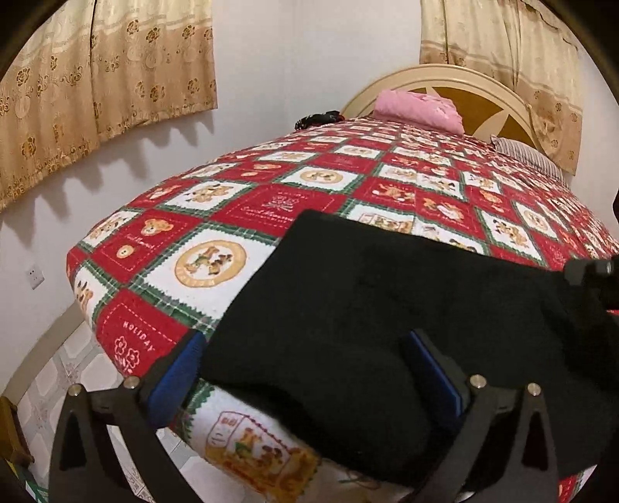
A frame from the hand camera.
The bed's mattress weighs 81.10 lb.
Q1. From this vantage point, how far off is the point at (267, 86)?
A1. Somewhere near 51.3 inches.

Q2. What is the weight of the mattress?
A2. 81.10 lb

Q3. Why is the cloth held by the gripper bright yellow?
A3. The cloth by the gripper is actually black, not yellow.

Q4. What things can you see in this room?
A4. A bed, patterned bedspread, pillows, curtains, black cloth, wall outlet and gripper fingers.

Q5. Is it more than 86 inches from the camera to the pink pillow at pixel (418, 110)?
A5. Nope

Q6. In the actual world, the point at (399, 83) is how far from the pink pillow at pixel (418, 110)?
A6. 17.0 inches or so.

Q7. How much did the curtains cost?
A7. Can't tell from the photo.

